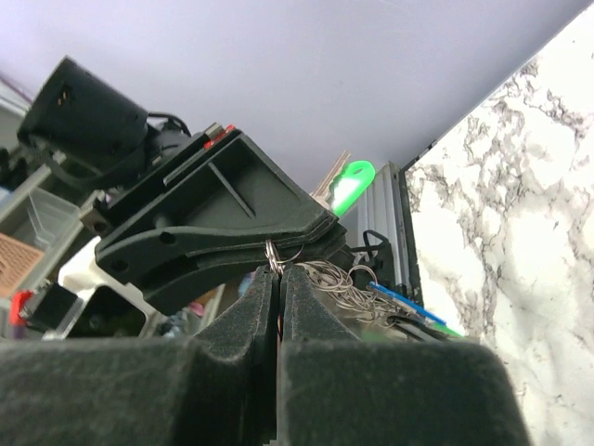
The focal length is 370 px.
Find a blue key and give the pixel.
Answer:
(412, 304)

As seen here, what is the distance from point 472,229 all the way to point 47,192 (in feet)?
7.669

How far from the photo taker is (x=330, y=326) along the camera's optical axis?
8.4 cm

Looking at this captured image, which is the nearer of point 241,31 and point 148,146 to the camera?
point 148,146

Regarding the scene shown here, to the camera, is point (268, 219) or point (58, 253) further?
point (58, 253)

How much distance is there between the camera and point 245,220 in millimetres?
163

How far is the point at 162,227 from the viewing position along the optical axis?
0.179 m

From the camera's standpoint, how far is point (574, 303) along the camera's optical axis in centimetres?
29.2

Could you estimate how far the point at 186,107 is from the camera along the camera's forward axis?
0.657 meters

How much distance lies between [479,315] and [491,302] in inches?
0.71

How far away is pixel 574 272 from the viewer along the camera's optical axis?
303 millimetres

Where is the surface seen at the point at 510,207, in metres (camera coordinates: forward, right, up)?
(0.393, 0.230, 0.020)

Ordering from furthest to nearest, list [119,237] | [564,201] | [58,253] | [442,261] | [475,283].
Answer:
[58,253]
[442,261]
[475,283]
[564,201]
[119,237]

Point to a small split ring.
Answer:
(276,255)

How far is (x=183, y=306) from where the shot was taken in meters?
0.206

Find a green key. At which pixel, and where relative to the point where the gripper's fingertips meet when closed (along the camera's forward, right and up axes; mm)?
(353, 184), offset (5, 28, 37)

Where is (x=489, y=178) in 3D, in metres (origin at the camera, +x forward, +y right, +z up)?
(0.443, 0.232, 0.057)

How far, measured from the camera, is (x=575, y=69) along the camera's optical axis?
405 mm

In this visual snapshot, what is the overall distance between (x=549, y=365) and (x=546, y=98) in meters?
0.309

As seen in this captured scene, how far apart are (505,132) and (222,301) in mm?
2219
